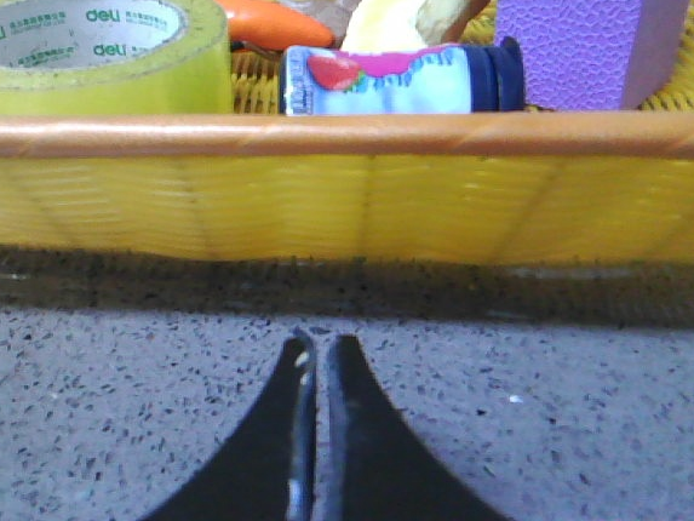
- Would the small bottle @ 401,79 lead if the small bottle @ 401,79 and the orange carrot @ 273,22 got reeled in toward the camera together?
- Yes
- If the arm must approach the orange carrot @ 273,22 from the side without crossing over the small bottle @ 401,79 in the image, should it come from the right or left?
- Left
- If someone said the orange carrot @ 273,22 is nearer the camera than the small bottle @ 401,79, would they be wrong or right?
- Wrong
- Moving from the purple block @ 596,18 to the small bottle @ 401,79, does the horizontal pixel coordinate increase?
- No
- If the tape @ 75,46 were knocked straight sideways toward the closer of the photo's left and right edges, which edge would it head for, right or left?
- Left
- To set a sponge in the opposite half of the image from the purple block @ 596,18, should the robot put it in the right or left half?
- Left
